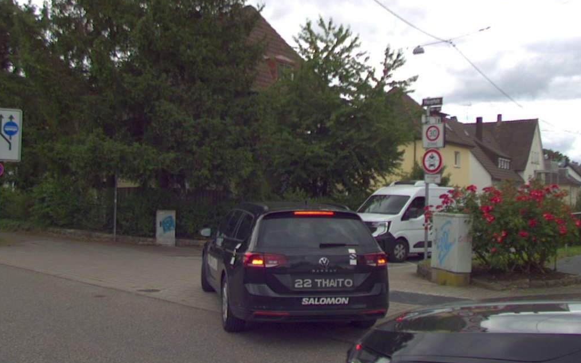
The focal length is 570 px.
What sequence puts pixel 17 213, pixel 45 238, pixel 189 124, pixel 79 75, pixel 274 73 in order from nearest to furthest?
pixel 189 124 < pixel 45 238 < pixel 79 75 < pixel 17 213 < pixel 274 73

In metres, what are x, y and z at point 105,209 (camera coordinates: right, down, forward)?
(-6.10, 0.89, 18.39)

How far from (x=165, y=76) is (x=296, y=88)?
404 inches

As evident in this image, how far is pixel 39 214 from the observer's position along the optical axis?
2033 cm

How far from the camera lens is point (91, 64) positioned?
20.0m

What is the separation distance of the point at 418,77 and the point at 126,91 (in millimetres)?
12002

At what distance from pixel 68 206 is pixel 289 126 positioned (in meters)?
10.8

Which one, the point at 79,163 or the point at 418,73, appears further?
the point at 418,73

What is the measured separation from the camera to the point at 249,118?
774 inches

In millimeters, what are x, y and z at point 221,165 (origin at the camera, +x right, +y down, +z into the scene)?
(-2157, -484, 17664)

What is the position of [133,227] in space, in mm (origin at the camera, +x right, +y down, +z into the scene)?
(-5160, 1470, 18310)

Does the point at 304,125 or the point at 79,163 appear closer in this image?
the point at 79,163

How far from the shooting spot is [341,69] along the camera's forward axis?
25463mm

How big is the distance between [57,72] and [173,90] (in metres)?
4.37

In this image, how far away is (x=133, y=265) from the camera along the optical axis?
12.5 meters

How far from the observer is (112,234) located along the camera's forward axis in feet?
60.1

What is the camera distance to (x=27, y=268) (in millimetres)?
11323

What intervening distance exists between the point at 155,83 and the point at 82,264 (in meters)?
6.20

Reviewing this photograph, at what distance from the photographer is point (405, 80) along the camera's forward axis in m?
24.5

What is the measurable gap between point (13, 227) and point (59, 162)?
4.19 m

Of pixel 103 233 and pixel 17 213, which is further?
pixel 17 213

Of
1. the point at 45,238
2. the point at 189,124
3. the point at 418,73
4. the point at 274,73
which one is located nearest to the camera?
the point at 189,124

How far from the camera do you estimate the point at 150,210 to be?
18351 millimetres
